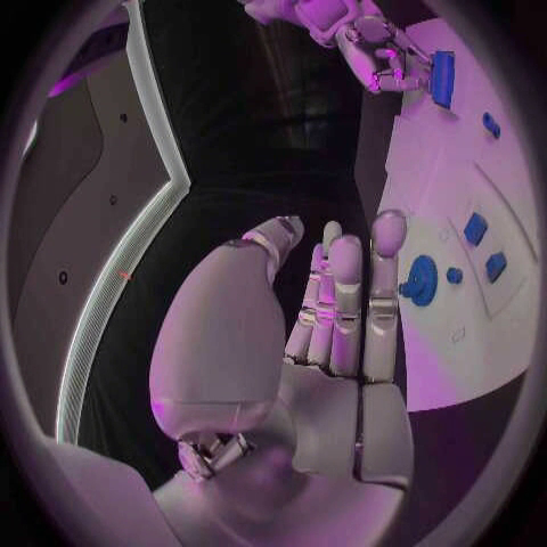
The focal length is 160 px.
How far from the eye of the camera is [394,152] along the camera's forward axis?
0.221m

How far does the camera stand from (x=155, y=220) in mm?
1208

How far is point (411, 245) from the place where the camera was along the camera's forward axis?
196mm

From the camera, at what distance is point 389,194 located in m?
0.285

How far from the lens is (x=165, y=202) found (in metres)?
1.279

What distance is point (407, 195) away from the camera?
0.194 m
